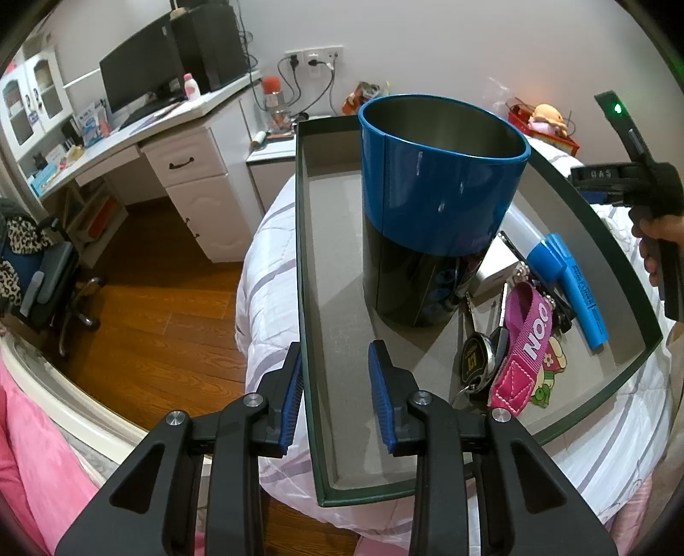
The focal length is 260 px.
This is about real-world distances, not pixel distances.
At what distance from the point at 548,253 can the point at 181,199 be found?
3.449 feet

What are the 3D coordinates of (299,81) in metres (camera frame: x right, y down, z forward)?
(-0.152, -0.863, 0.898)

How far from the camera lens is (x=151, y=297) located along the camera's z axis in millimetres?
1098

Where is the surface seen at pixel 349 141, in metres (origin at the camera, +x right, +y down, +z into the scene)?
(0.016, -0.139, 0.238)

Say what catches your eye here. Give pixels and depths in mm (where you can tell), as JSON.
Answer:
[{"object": "blue marker", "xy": [573, 282]}, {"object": "pink lanyard", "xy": [522, 341], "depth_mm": 106}, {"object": "tall blue-and-black tin canister", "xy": [431, 214], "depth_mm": 78}]

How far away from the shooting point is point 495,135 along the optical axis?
0.280 ft

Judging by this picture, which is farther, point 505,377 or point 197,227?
point 197,227

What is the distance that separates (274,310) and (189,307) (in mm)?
1061

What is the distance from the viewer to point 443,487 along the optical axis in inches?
1.68

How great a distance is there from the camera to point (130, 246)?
137.3cm

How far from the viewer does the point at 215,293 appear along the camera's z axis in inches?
41.94

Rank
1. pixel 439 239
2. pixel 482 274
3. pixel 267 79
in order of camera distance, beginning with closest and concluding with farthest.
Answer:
pixel 439 239 → pixel 482 274 → pixel 267 79

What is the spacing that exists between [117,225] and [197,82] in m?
1.551

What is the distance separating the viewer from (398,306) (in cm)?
13.3

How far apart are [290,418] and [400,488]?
53 millimetres

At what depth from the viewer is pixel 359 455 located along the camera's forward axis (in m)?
0.111

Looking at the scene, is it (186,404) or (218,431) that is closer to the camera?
(218,431)

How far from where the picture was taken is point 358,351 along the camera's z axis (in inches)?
5.71
